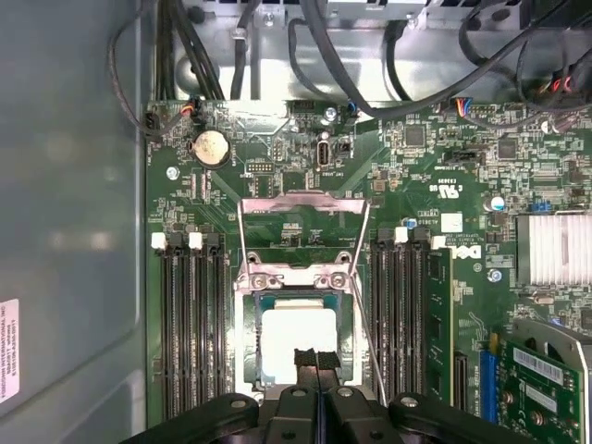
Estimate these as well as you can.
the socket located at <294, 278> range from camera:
21.7 centimeters
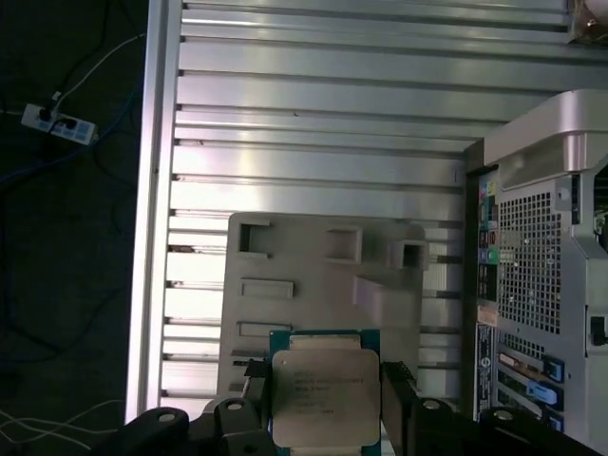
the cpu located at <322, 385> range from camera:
14.3 centimeters
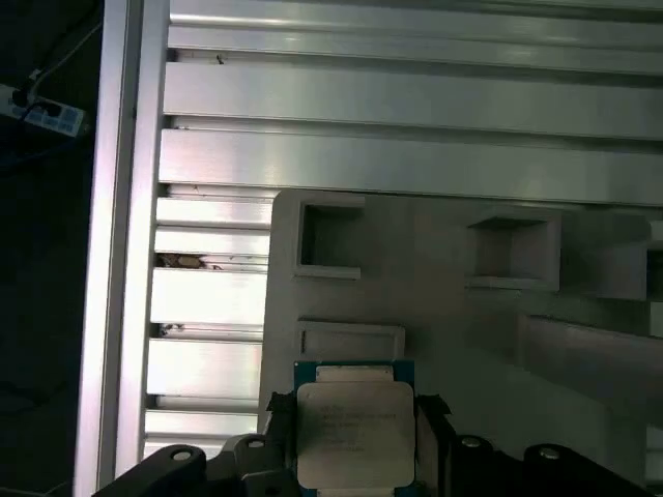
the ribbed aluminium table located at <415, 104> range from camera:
23.8 centimeters
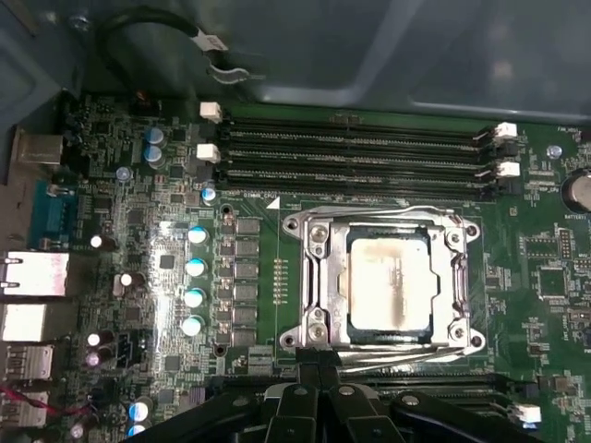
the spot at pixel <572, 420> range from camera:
18.5 centimeters
